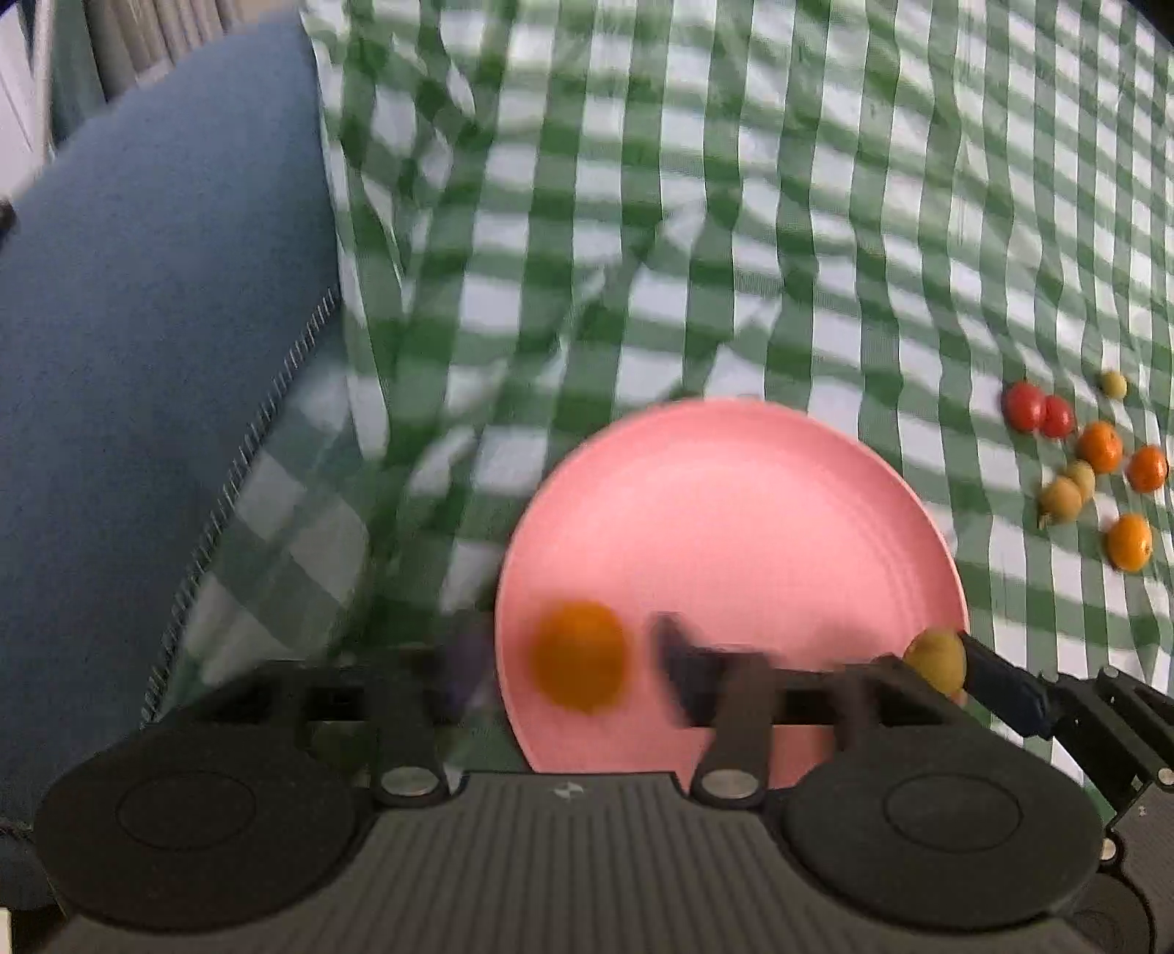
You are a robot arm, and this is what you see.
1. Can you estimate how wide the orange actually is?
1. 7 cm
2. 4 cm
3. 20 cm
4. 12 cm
2.
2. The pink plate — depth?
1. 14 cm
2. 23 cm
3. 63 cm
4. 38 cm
2.
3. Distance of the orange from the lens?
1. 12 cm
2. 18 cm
2.
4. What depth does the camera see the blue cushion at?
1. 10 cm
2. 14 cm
2.
